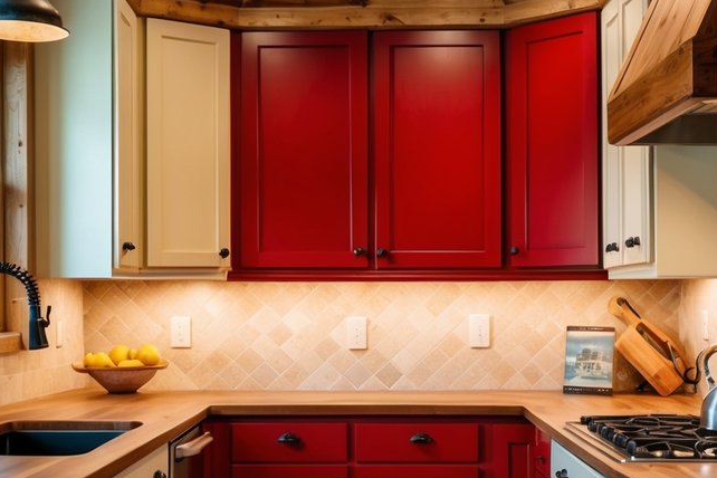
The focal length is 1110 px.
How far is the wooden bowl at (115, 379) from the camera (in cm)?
405.1
